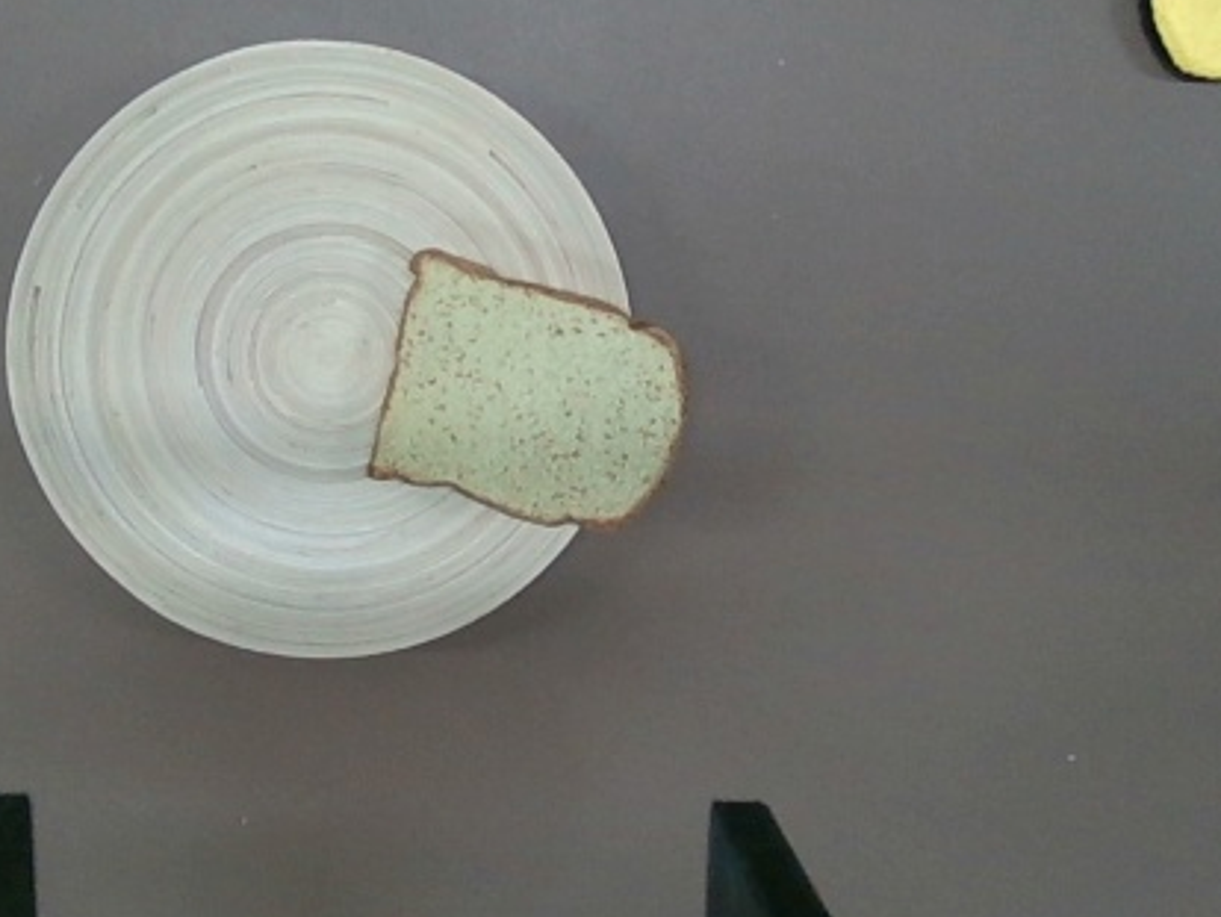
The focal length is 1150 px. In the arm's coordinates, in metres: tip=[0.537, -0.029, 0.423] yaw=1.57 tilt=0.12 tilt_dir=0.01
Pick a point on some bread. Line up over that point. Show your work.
Bread: at (535, 399)
Going straight down, the gripper lands at: (425, 352)
Error right in the picture ≈ 0.051 m
Error up in the picture ≈ -0.021 m
Picture right, in the arm's axes = (cos(yaw), sin(yaw)) = (cos(1.57), sin(1.57)) = (0.001, 1.000)
Picture up, in the arm's axes = (-sin(yaw), cos(yaw)) = (-1.000, 0.001)
Move = error right · picture right + error up · picture up = 0.051 · (0.001, 1.000) + (-0.021) · (-1.000, 0.001) = (0.021, 0.051) m
New position = tip + move = (0.537, -0.029) + (0.021, 0.051) = (0.558, 0.022) m
Distance to move = √(0.021² + 0.051²) = 0.055 m
Lined up before the move (within 0.02 m)? 0.055 ≥ 0.02, so no
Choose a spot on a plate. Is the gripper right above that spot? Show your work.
Plate: at (213, 281)
Going straight down, the gripper lands at: (425, 352)
Error right in the picture ≈ -0.105 m
Error up in the picture ≈ 0.034 m
Picture right, in the arm's axes = (cos(yaw), sin(yaw)) = (cos(1.57), sin(1.57)) = (0.001, 1.000)
Picture up, in the arm's axes = (-sin(yaw), cos(yaw)) = (-1.000, 0.001)
Move = error right · picture right + error up · picture up = -0.105 · (0.001, 1.000) + 0.034 · (-1.000, 0.001) = (-0.034, -0.105) m
New position = tip + move = (0.537, -0.029) + (-0.034, -0.105) = (0.503, -0.134) m
Distance to move = √((-0.034)² + (-0.105)²) = 0.110 m
Lined up (within 0.02 m)? 0.110 ≥ 0.02, so no
